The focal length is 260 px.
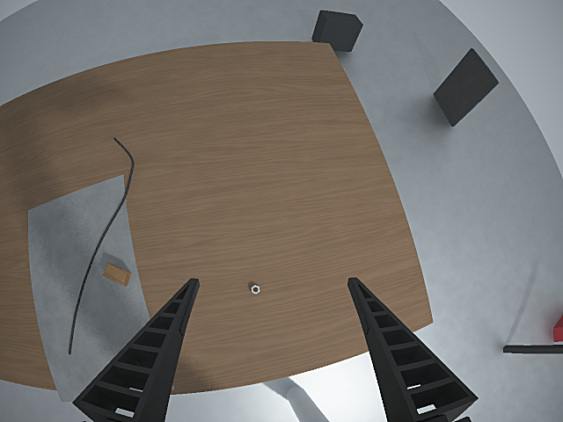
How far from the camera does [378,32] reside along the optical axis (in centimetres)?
207.1

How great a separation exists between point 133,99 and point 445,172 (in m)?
1.821

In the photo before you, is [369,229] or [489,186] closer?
[369,229]

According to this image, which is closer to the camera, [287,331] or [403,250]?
[287,331]

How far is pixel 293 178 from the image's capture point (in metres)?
0.484

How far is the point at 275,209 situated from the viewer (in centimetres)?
45.8

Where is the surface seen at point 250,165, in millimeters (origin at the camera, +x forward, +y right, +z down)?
(480, -58, -85)

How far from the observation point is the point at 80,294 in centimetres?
34.5

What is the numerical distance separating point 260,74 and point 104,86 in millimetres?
402

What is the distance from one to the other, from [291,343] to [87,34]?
2.878 metres

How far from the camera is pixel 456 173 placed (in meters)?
1.576

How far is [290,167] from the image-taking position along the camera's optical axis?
1.612ft

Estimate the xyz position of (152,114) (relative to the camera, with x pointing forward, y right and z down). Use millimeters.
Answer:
(487, -277, -207)

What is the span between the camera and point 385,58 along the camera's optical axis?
1.898 m

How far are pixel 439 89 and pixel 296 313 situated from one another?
7.315ft

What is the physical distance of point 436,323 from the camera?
47.00 inches

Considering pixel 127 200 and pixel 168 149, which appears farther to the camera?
pixel 168 149
